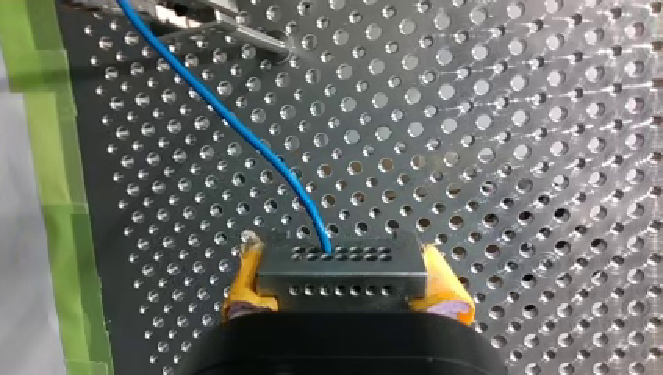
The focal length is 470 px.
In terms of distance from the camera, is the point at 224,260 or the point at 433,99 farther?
the point at 224,260

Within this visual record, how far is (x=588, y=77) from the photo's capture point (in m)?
0.264

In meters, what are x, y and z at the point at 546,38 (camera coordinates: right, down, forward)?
(0.119, -0.091, 0.265)

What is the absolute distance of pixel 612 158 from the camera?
27.0 centimetres

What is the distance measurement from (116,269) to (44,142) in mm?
105

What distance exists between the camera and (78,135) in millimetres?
335

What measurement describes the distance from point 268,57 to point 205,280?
0.161 metres

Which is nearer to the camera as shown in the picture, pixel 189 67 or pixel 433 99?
pixel 433 99

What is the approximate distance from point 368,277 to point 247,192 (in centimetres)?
21.5

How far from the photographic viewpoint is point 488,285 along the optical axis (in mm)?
298

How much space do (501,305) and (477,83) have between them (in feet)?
0.454

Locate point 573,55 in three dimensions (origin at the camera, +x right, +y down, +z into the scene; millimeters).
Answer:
(134, -81, 264)

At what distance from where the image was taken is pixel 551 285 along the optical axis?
0.952 feet

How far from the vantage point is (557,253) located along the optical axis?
28.6 cm

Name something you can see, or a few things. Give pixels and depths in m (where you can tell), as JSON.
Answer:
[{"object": "perforated metal table", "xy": [508, 157], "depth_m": 0.280}, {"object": "connector", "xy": [344, 283]}]

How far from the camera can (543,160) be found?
10.90 inches

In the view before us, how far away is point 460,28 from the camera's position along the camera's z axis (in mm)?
272

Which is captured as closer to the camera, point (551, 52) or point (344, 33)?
point (551, 52)
